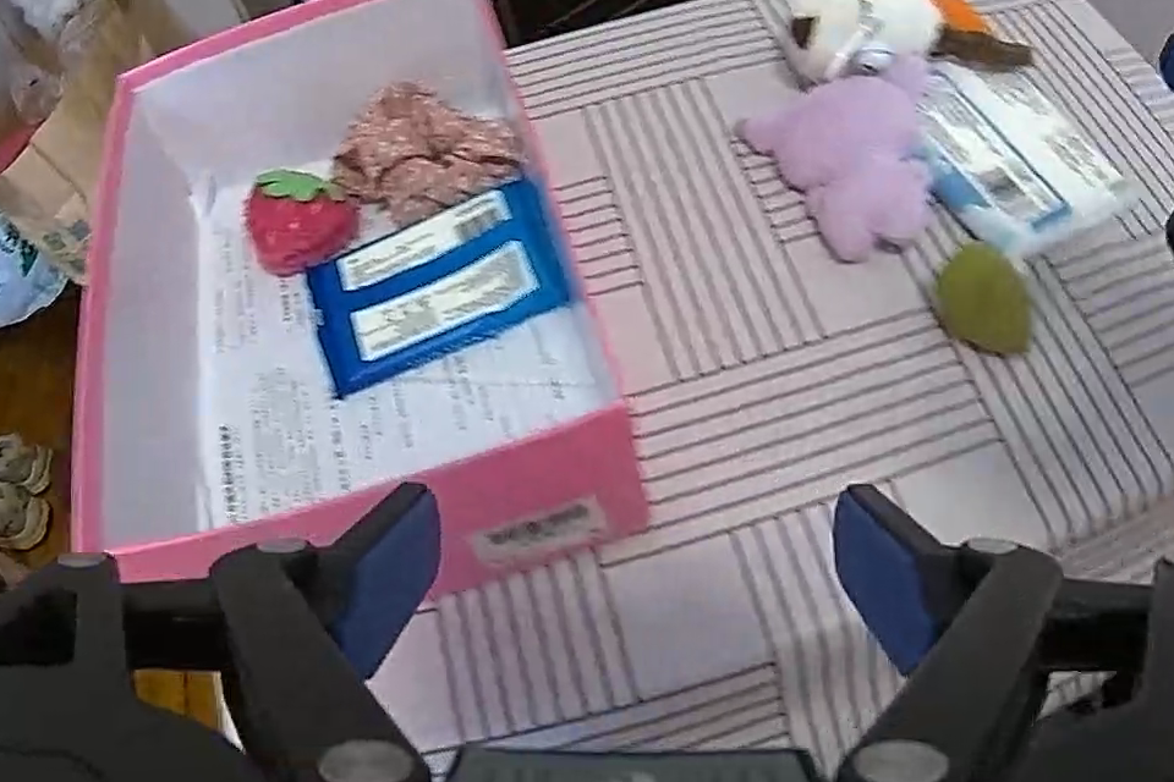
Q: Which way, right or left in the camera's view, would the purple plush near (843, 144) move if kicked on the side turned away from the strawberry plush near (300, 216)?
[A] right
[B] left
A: B
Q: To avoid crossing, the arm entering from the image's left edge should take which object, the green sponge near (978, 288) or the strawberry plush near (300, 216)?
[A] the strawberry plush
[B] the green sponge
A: A
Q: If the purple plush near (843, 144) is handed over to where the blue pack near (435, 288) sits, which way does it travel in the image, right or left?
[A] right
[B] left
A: B
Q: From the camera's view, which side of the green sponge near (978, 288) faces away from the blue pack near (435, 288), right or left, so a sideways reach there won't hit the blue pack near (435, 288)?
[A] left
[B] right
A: B
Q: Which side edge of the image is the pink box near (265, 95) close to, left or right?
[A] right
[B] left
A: B
